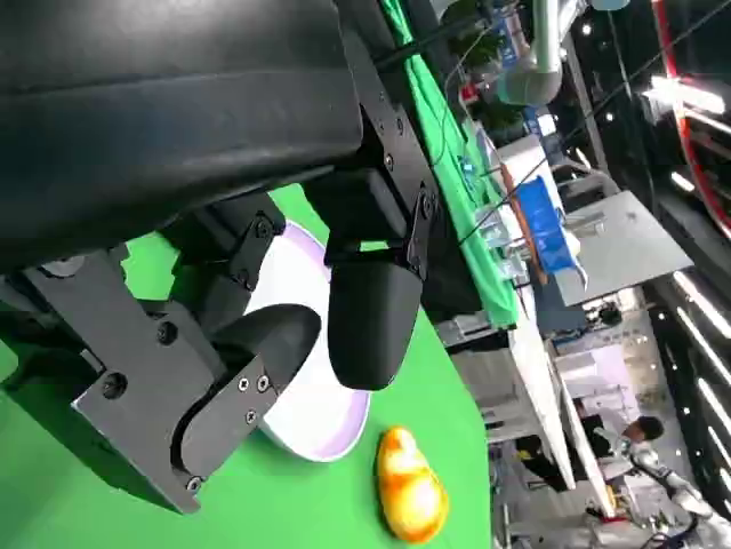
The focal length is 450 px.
Input: The plate at pixel (x=326, y=419) and the spot at (x=563, y=128): which is further from the camera? Format: JSON
Output: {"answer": "spot at (x=563, y=128)"}
Input: Estimate the camera's range to the spot at (x=300, y=490). (Unit: millimetres) Format: JSON
Output: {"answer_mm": 315}
Input: How far does the spot at (x=434, y=512) lie from the point of view of this shot? (Unit: millimetres) Format: JSON
Output: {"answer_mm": 388}
Input: From the camera, how far is the spot at (x=557, y=232)? (Unit: millimetres) Format: JSON
Output: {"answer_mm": 1054}
Input: Please estimate how far the spot at (x=557, y=232) lies from the plate at pixel (x=326, y=419). (Unit: millimetres) Format: JSON
Output: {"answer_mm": 861}
